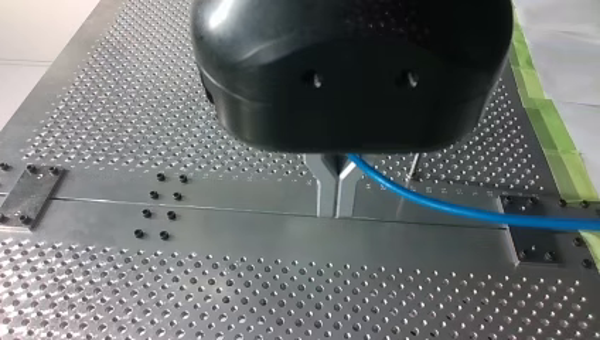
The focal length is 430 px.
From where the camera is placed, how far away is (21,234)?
0.51 metres

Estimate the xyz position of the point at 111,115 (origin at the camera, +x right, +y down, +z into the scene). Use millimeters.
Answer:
(-293, -103, 653)

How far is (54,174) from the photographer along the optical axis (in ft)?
1.86

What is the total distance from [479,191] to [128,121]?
51.2 cm

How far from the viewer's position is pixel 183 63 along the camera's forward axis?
2.444 ft

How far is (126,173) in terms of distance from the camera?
0.58 metres

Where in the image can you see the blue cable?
(453,208)

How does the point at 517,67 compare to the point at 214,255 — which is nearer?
the point at 214,255

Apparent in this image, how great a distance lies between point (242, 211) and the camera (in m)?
0.54

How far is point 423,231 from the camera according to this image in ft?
1.73

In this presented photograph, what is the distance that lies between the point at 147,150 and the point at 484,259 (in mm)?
463

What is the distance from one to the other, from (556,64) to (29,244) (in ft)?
2.86

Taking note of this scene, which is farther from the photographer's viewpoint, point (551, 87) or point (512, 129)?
point (551, 87)

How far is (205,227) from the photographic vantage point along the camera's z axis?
524 millimetres

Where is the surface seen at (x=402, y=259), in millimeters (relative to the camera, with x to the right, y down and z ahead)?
(114, 89, 502)

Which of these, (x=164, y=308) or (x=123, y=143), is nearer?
(x=164, y=308)

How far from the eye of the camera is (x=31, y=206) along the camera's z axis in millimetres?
534

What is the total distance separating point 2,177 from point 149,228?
225mm
